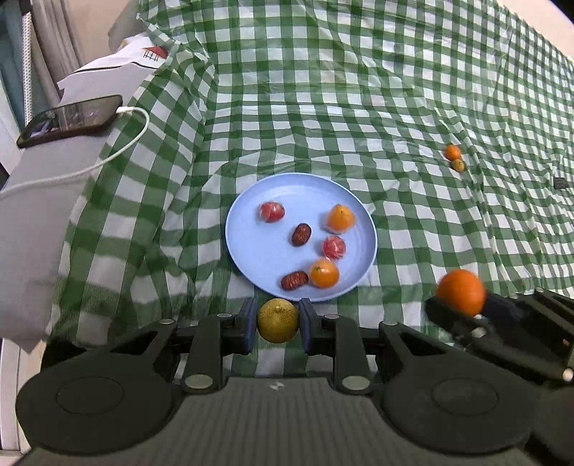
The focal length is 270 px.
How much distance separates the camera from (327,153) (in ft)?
1.520

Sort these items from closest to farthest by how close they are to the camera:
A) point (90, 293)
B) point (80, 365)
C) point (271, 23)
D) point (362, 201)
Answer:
point (80, 365)
point (90, 293)
point (362, 201)
point (271, 23)

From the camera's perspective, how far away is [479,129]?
21.99 inches

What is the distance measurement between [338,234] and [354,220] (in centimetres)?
3.0

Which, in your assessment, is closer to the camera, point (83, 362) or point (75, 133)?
point (83, 362)

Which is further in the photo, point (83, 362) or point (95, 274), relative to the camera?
point (95, 274)

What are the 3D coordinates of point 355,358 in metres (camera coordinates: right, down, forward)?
(0.023, 0.035, 0.071)

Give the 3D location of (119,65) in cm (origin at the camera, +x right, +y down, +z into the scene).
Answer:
(-28.0, -30.5, 33.2)

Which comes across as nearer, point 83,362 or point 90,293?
point 83,362

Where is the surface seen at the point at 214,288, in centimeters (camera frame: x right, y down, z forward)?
(-7.4, 5.7, 29.8)

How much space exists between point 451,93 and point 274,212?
26.02 inches

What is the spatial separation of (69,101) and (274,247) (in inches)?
16.45

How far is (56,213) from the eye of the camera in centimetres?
19.1

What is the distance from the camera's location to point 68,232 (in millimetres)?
191

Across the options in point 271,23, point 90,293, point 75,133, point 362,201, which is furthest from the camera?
point 271,23

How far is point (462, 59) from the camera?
0.497m

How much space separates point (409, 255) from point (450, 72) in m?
0.605

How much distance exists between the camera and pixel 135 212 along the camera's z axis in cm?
26.2

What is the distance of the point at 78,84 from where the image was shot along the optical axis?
11.77 inches

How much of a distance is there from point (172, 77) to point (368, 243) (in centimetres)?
42.0

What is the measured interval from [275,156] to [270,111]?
0.525 feet

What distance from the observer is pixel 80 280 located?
17.9cm

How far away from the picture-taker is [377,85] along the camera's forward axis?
556 mm
